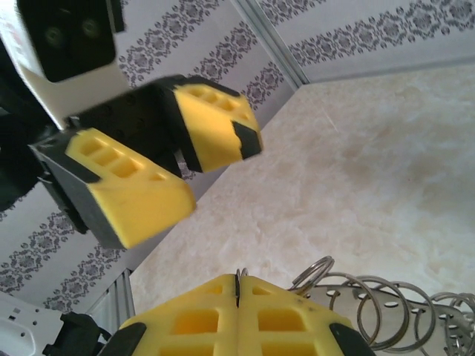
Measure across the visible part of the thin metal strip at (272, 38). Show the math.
Actual size ≈ 4.7 cm
Edges: (264, 45), (278, 35)
Size in pixels = sqrt((278 - 264)^2 + (45 - 35)^2) = 17 px
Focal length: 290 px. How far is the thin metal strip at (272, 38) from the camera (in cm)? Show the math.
Distance from the camera = focal length * actual size / size in pixels = 290 * 4.7 / 17 = 80.2 cm
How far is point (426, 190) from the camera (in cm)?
35.6
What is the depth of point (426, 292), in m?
0.284
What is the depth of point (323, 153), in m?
0.549
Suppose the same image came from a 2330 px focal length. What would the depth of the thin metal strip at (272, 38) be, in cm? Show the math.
Distance from the camera = focal length * actual size / size in pixels = 2330 * 4.7 / 17 = 644.2 cm
